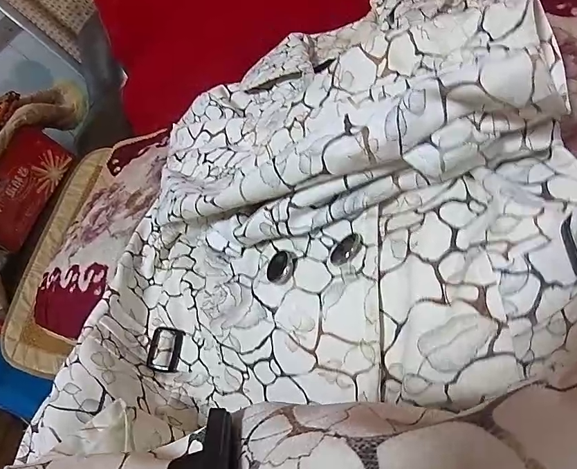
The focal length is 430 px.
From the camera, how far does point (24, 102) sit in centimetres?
91.8

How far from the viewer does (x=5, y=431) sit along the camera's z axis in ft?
3.477

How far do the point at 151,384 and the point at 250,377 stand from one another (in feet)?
0.325

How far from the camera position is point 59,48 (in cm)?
129.2

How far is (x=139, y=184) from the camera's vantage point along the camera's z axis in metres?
0.703

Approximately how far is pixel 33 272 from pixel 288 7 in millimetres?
766

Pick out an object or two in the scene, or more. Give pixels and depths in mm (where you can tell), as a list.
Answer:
- blue container (1, 381): 845 mm
- coat (369, 270)
- red box (16, 194): 876 mm

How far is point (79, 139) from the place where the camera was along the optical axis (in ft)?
3.521

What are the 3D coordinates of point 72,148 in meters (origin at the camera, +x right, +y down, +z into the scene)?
(-0.577, -0.256, 1.044)

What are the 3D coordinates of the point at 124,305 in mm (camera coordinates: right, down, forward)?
(-150, 63, 366)

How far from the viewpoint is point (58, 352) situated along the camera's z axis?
0.703 m

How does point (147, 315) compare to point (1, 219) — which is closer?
point (147, 315)

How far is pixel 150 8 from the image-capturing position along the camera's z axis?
827mm

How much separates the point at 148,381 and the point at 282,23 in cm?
58.6

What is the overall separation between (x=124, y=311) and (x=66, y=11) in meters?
1.349

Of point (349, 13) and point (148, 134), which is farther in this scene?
point (148, 134)

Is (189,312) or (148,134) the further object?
(148,134)

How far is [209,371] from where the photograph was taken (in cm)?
29.1
